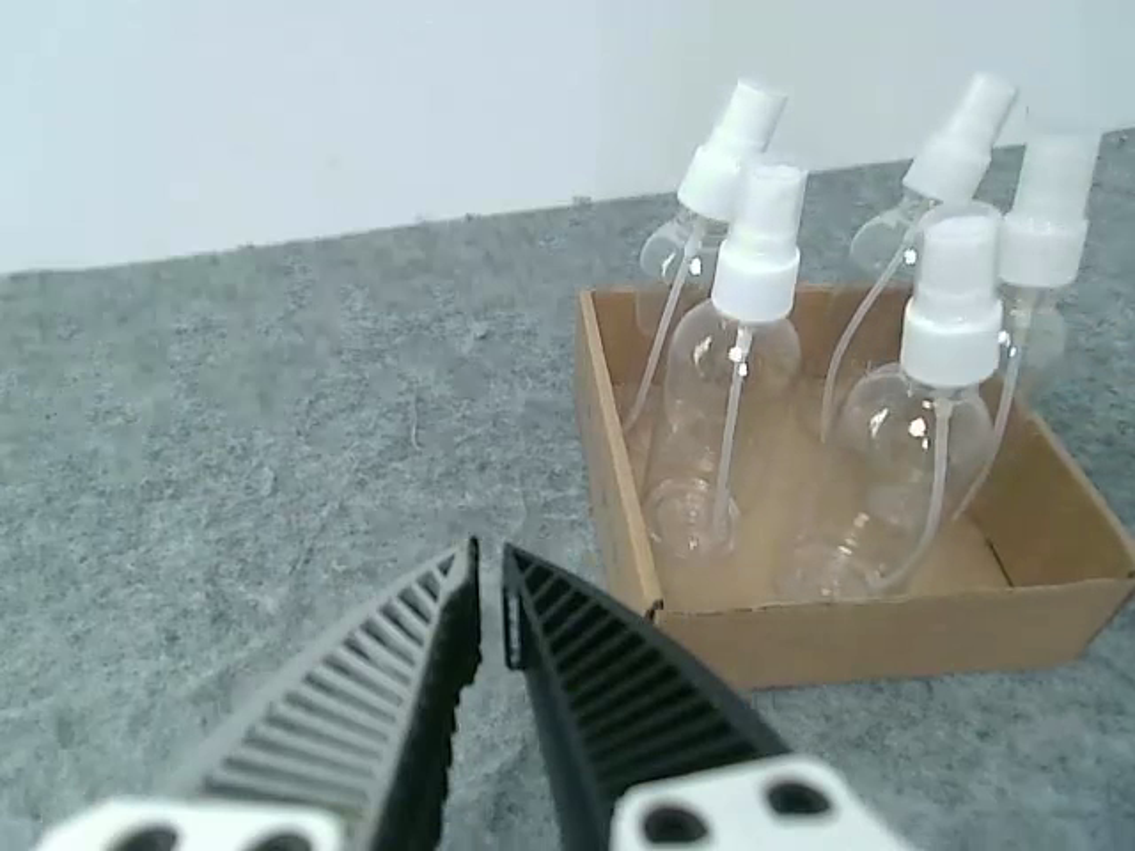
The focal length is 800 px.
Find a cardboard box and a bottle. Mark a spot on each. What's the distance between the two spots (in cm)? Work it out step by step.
Cardboard box: at (1034, 557), depth ≈ 27.8 cm
Bottle: at (735, 350), depth ≈ 23.7 cm
Offset in the image plane ≈ 13.1 cm
Depth offset = 27.8 - 23.7 = 4.1 cm
Total distance = √(offset in the image plane² + depth offset²) = √(13.1² + 4.1²) = 13.7 cm
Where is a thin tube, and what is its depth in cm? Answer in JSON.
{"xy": [696, 238], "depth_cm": 26.9}
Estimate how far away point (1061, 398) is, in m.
0.372
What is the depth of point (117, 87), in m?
0.373
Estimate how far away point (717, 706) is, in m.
0.090
